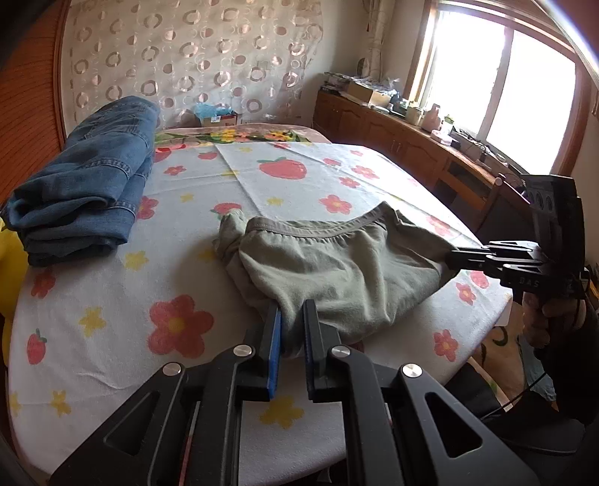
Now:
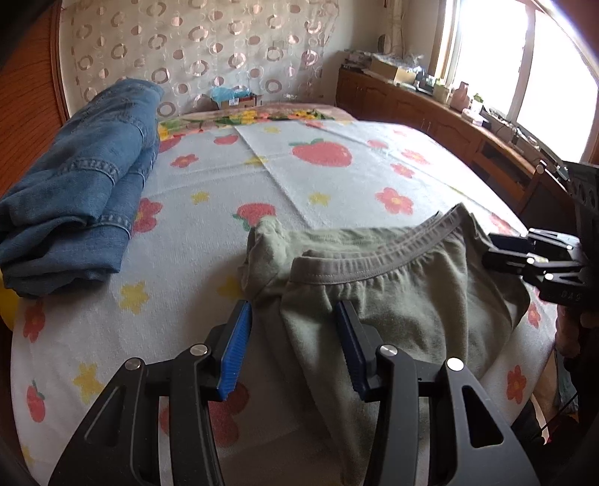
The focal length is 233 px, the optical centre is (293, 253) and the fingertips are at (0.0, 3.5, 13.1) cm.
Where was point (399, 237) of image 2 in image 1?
[331, 226]
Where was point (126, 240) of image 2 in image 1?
[133, 221]
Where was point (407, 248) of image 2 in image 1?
[333, 229]
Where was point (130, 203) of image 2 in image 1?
[136, 196]
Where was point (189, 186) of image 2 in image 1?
[178, 189]
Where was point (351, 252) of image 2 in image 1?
[289, 225]
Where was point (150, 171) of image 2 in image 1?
[148, 176]
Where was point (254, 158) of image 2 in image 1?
[229, 171]
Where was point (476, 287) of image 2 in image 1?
[397, 257]
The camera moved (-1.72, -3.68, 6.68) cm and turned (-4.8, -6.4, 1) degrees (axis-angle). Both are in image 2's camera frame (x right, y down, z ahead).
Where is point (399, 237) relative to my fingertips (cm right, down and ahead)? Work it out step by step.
Same point in image 1: (331, 226)
Lens distortion: too large to triangulate
Depth ≈ 15.9 cm
Right of the camera ≈ 7.8 cm
Down from the camera ≈ -1.2 cm
From the fingertips = (right, down, depth) − fingertips = (7.8, -1.2, 15.9) − (0.0, 3.5, 13.1) = (7.8, -4.7, 2.8) cm
Between the fingers? no
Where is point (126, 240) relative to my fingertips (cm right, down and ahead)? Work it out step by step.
Same point in image 1: (133, 221)
Lens distortion: too large to triangulate
Depth ≈ 14.1 cm
Right of the camera ≈ -12.6 cm
Down from the camera ≈ -1.0 cm
From the fingertips = (right, down, depth) − fingertips = (-12.6, -1.0, 14.1) − (0.0, 3.5, 13.1) = (-12.6, -4.5, 1.0) cm
Between the fingers? no
